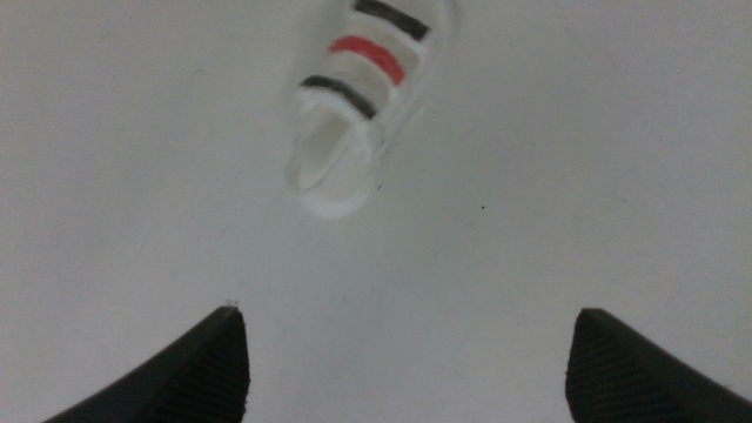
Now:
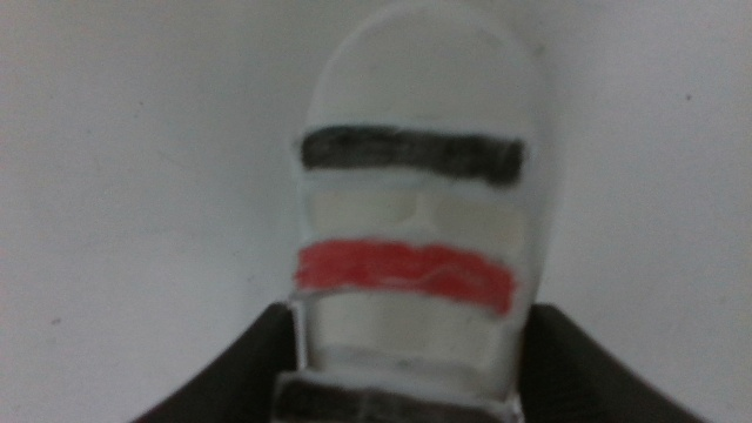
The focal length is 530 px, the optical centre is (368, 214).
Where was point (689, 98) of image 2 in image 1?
[501, 48]
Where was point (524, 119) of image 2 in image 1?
[430, 31]
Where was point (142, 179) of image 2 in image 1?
[263, 19]
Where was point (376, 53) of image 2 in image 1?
out of view
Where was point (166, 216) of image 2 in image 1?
[268, 40]
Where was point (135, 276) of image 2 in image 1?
[242, 65]
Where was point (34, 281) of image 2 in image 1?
[190, 55]
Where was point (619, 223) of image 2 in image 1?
[460, 96]
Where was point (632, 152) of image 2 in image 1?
[474, 65]
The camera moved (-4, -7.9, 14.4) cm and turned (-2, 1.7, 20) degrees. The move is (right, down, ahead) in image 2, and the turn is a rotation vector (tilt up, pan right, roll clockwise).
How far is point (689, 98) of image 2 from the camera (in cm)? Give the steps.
In image 1: (501, 48)
Lens distortion: small
Corrected for the turn = (501, 48) rotated by (2, -1.7, -20) degrees = (418, -4)
Disparity in x = 418 − 689 = -271 px
Pixels from centre = 418 − 368 = 50 px
Depth = (focal length × move right − pixels from centre × move ahead) ÷ disparity = (530 × (-4) − 50 × 14.4) ÷ (-271) = (-2120 − 720) ÷ (-271) = -2840 ÷ (-271) = 10.5 cm
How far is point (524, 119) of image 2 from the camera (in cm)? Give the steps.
In image 1: (430, 31)
Lens distortion: small
Corrected for the turn = (430, 31) rotated by (2, -1.7, -20) degrees = (345, 3)
Disparity in x = 345 − 524 = -179 px
Pixels from centre = 345 − 368 = -23 px
Depth = (focal length × move right − pixels from centre × move ahead) ÷ disparity = (530 × (-4) − (-23) × 14.4) ÷ (-179) = (-2120 − (-331.2)) ÷ (-179) = -1788.8 ÷ (-179) = 10.0 cm
